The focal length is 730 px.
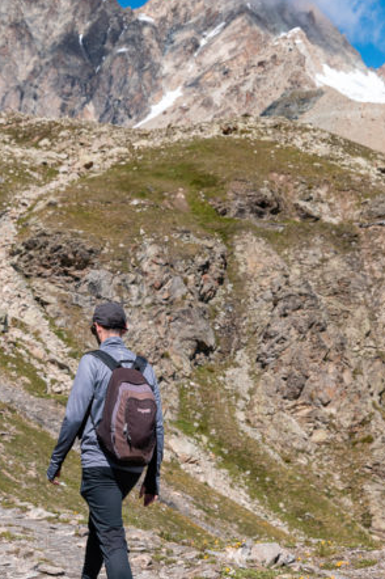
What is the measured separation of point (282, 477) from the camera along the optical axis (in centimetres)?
4746

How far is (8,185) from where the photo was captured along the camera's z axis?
73039 mm

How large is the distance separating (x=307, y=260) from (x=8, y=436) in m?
39.8

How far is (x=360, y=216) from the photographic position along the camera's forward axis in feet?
231

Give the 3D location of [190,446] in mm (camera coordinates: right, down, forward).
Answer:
(-197, 9945, 46179)

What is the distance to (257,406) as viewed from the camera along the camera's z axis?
53.1m

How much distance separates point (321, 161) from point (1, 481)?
61179 mm

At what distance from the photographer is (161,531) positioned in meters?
21.1

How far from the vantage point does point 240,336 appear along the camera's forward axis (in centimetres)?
5727

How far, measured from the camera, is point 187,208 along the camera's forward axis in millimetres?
67301

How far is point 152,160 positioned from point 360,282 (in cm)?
2667

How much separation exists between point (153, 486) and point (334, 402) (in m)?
46.2

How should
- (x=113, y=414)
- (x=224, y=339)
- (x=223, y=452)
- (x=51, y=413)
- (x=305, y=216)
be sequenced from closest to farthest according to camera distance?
1. (x=113, y=414)
2. (x=51, y=413)
3. (x=223, y=452)
4. (x=224, y=339)
5. (x=305, y=216)

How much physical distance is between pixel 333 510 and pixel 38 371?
20812 millimetres

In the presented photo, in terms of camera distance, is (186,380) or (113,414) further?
(186,380)

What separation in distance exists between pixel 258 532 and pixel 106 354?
92.5 ft

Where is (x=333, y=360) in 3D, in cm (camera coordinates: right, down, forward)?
(1054, 548, 5690)

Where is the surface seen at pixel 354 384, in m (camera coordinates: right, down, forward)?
(12.11, 7.27, 56.99)

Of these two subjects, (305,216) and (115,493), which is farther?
(305,216)

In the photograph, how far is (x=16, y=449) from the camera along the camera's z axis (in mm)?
29114

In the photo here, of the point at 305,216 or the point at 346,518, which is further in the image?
the point at 305,216

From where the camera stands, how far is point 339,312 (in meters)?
61.6

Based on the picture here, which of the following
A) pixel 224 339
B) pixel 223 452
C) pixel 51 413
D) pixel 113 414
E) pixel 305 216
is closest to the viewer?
pixel 113 414
